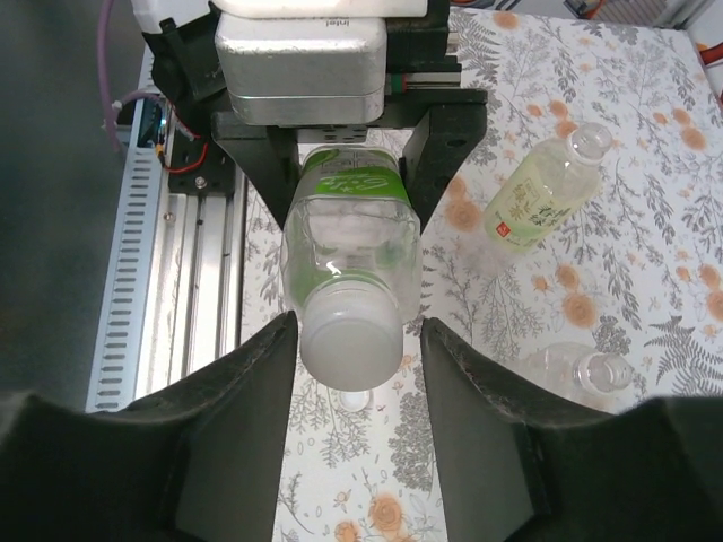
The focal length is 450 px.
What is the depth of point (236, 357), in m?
0.104
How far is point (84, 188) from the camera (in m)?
0.477
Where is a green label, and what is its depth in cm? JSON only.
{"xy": [359, 183], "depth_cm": 18.9}
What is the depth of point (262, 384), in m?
0.099
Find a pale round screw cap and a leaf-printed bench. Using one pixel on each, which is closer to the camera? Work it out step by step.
Pale round screw cap: pixel (353, 349), depth: about 13.4 cm
Leaf-printed bench: pixel (633, 113), depth: about 65.1 cm
Comparison: 13.4 < 65.1
Closer to the camera: pale round screw cap
